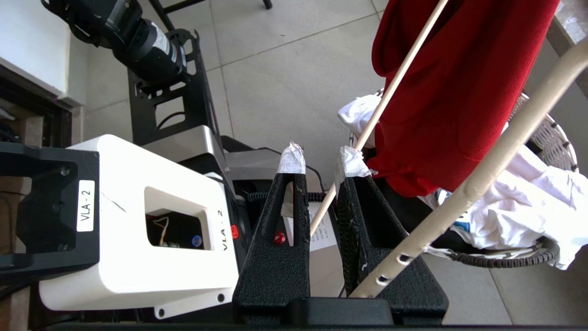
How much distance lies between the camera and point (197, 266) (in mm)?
336

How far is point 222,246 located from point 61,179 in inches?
8.96

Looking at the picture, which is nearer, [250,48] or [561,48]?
[561,48]

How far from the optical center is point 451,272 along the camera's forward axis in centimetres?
76.0

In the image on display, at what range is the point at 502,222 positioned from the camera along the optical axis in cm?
44.8

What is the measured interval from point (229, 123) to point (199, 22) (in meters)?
0.498

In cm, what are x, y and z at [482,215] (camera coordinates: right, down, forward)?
(30.4, 8.2, 47.8)

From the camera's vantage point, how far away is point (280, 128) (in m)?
0.992

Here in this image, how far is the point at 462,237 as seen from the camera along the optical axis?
0.488 m

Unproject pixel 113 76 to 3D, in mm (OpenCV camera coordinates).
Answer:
(-761, -374, 1233)

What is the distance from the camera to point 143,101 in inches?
21.41

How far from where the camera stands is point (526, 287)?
28.29 inches

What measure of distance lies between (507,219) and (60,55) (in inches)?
60.56

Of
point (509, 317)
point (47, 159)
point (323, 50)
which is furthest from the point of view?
point (323, 50)

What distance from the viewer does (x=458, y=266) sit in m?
0.768

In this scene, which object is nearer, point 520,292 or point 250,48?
point 520,292

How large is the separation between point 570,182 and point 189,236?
0.588 metres

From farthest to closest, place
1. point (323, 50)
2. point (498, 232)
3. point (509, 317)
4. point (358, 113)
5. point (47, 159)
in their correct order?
point (323, 50) > point (509, 317) > point (358, 113) > point (498, 232) > point (47, 159)

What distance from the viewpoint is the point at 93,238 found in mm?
215

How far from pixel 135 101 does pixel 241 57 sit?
640 mm

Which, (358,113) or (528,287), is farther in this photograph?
(528,287)

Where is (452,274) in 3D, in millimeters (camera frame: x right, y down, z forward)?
(405, 281, 759)

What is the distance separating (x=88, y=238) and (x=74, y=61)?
1.359 meters
